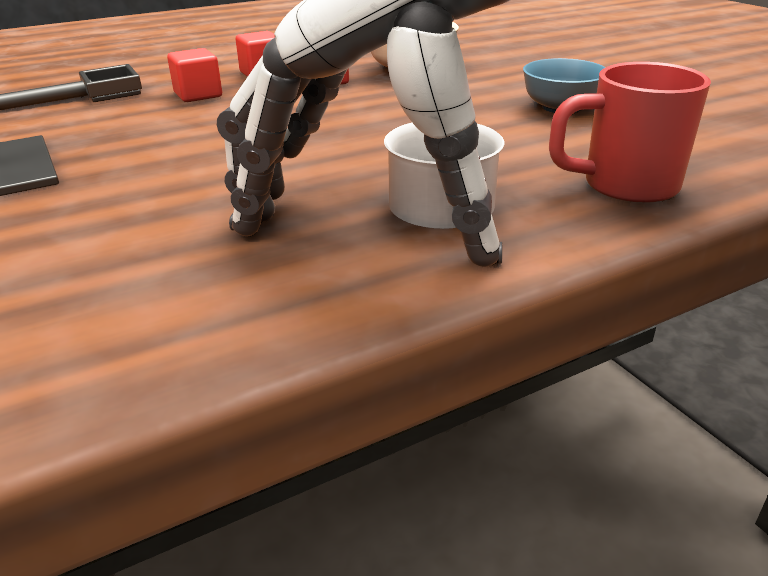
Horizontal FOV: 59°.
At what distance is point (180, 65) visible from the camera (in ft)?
2.30

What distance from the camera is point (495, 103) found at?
27.81 inches

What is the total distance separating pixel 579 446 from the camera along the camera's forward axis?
1.44 metres

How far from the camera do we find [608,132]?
0.49 m

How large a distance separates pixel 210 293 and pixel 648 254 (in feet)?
0.93

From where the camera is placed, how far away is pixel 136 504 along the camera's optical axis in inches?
12.88

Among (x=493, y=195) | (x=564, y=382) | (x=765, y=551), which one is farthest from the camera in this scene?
(x=564, y=382)

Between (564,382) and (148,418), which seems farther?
(564,382)

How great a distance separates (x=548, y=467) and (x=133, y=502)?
1190 mm

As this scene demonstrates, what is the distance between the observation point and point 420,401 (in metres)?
0.40

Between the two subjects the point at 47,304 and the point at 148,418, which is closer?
the point at 148,418

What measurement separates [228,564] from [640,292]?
101.3cm

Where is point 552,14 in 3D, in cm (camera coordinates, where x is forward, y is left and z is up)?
(106.7, -26.7, 43.4)

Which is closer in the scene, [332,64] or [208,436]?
[208,436]

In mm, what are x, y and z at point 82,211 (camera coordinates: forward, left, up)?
(510, 228, 58)

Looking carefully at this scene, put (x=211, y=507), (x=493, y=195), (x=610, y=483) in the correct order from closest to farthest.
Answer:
(x=211, y=507) → (x=493, y=195) → (x=610, y=483)

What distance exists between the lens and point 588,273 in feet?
1.40

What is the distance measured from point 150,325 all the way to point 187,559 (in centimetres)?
98.6

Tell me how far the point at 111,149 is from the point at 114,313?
275 millimetres

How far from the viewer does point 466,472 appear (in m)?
1.38

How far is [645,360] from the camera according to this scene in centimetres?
164.3

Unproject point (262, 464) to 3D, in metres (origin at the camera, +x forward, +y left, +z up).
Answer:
(0.356, 0.064, -0.093)

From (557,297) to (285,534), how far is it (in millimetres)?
1008
